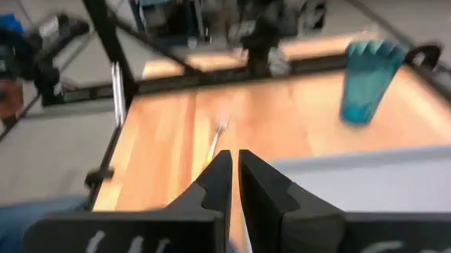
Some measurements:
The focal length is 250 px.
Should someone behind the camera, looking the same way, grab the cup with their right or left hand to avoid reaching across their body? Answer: right
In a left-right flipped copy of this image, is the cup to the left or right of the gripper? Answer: left
